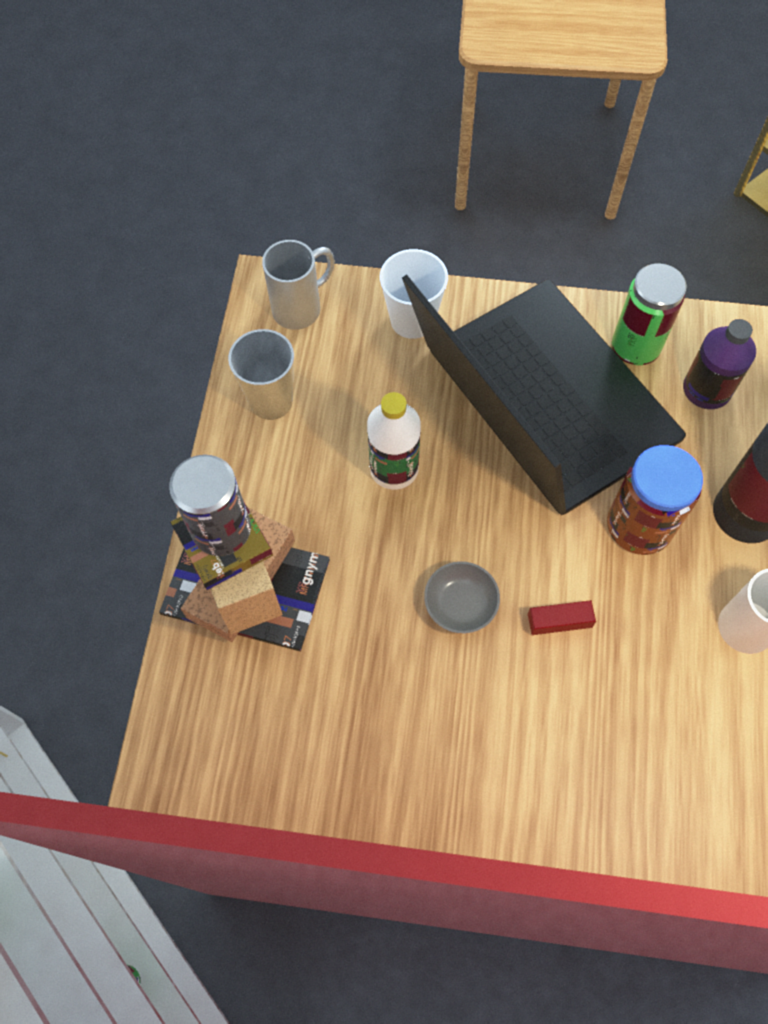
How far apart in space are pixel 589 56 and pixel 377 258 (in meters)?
0.667

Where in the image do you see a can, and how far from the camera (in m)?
[210, 504], 0.963 m

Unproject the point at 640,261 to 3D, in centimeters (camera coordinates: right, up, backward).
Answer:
(63.3, 61.9, -240.5)

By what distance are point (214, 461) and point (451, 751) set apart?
44.9 cm

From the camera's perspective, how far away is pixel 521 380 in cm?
134.1

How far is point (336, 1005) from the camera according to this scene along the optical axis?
1.743m

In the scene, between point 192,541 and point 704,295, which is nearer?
point 192,541

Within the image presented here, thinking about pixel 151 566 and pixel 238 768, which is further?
pixel 151 566

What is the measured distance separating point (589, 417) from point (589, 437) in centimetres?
3.1

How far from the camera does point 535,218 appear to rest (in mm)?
2464

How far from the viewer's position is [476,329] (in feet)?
4.518

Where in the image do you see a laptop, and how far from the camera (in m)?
(550, 391), 1.334 m

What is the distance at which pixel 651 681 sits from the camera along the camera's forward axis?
118.0cm

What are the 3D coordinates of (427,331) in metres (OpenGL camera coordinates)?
(0.057, 0.237, -1.281)

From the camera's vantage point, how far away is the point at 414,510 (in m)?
1.277

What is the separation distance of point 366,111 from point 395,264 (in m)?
1.483

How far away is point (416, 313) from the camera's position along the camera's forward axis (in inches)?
49.88

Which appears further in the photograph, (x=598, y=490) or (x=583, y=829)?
(x=598, y=490)

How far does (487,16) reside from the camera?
83.10 inches
